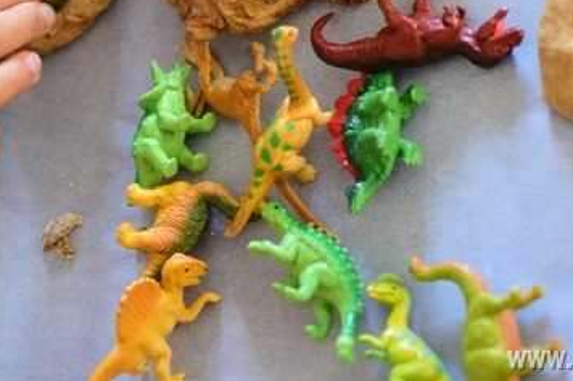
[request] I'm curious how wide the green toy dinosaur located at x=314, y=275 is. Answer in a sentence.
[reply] The real-world width of the green toy dinosaur located at x=314, y=275 is close to 0.024 m.
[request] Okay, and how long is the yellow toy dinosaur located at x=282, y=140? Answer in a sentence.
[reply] The overall length of the yellow toy dinosaur located at x=282, y=140 works out to 0.066 m.
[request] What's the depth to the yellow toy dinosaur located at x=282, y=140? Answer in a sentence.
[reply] The yellow toy dinosaur located at x=282, y=140 lies at roughly 0.441 m from the camera.
